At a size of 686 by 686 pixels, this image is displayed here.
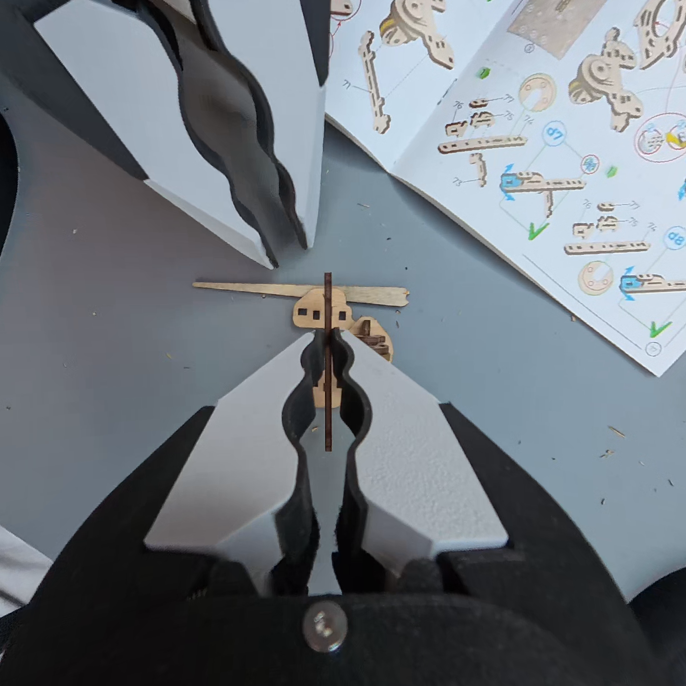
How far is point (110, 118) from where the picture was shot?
0.108 metres

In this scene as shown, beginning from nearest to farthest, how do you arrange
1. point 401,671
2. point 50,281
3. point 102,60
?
1. point 401,671
2. point 102,60
3. point 50,281

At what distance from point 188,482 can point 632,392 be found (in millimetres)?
193

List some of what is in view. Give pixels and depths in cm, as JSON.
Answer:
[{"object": "paper booklet", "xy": [561, 112], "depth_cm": 16.9}]

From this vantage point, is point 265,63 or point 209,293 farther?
point 209,293

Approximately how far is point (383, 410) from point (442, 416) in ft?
0.047

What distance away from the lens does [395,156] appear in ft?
0.579

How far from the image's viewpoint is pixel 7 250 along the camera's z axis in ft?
0.631

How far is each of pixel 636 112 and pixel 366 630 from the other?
0.708 feet

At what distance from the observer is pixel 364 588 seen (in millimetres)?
184

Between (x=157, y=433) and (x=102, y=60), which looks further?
(x=157, y=433)

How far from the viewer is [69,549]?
60mm

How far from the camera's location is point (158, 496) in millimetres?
69

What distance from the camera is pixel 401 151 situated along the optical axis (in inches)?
6.95

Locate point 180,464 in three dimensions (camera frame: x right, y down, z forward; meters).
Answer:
(-0.034, 0.026, 0.076)

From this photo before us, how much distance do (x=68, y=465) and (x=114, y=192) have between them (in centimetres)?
14.6

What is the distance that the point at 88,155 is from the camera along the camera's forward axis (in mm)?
188

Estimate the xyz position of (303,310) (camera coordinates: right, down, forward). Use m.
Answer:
(-0.019, -0.014, 0.180)
